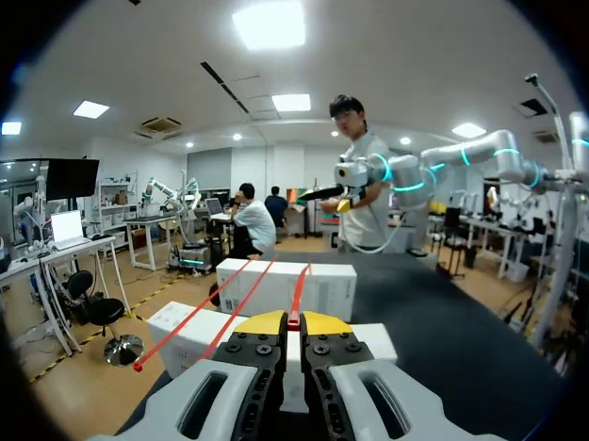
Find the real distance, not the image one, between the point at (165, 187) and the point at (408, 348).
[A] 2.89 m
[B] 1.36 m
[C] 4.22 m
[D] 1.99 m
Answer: [A]
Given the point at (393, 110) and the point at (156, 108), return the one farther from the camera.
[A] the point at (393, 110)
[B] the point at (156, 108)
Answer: [A]
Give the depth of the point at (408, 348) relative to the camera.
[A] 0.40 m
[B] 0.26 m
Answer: [B]
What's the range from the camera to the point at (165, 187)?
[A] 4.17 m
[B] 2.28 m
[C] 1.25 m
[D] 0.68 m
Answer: [B]
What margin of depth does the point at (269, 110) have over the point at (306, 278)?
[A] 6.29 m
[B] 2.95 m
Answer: [B]
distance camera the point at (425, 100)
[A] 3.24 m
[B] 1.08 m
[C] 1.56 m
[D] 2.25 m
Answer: [D]
